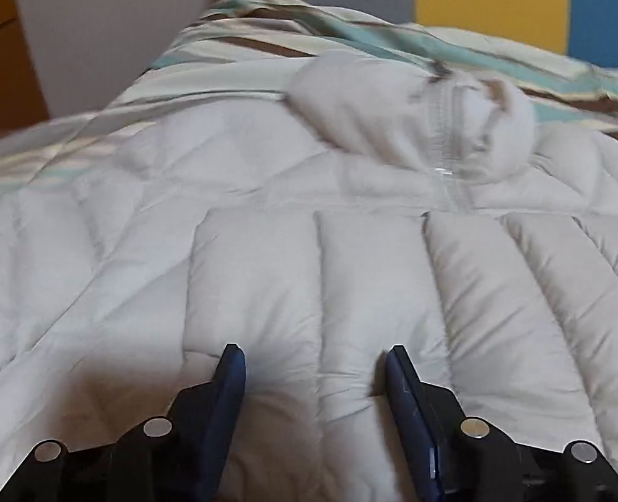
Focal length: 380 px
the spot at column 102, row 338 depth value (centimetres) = 12.1
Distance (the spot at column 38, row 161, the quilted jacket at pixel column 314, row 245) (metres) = 0.284
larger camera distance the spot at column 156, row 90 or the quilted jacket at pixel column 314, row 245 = spot at column 156, row 90
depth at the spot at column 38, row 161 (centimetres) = 27.5
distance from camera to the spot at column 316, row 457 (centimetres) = 9.2
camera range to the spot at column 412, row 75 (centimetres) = 20.0
